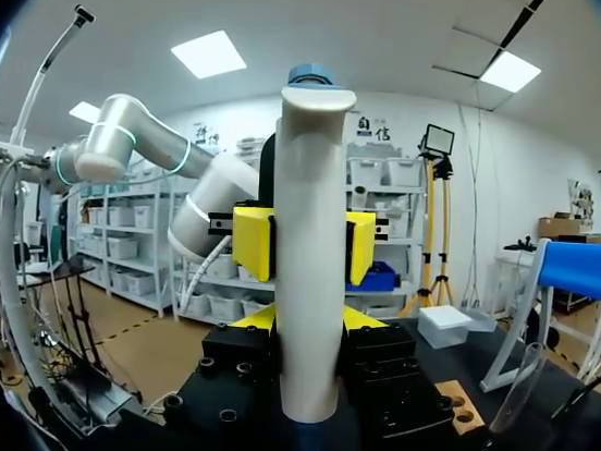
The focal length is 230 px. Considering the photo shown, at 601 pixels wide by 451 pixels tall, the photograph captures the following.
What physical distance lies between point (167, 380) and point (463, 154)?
11.439 ft

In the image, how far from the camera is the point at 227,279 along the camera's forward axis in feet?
6.36

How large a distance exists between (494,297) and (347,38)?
10.214ft

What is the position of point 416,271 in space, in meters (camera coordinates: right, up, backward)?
(1.159, -0.469, -2.069)

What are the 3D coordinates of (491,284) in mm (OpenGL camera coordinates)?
(2293, -732, -1993)

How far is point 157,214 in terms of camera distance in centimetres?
208.2

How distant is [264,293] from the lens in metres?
2.22

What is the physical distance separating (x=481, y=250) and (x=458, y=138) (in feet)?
4.36

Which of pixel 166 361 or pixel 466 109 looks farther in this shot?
pixel 466 109

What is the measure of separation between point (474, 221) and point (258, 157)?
2380 mm

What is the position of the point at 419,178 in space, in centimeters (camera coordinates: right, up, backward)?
(98.2, 39.2, -169.2)

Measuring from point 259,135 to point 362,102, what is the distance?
1.24m

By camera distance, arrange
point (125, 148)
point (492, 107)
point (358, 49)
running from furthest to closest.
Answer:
point (492, 107) > point (358, 49) > point (125, 148)

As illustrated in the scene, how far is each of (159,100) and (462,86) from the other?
3.79 meters

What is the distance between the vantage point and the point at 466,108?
6.739ft

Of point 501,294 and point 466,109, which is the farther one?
point 466,109

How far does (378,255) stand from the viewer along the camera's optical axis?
225.6 cm

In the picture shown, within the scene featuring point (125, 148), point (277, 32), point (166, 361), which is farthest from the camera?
point (277, 32)

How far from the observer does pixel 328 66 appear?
192.1 centimetres

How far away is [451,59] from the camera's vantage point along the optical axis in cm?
138.2

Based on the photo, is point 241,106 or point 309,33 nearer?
point 309,33

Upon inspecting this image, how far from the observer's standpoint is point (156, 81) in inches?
75.18

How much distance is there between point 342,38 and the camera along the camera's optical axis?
1.47 meters
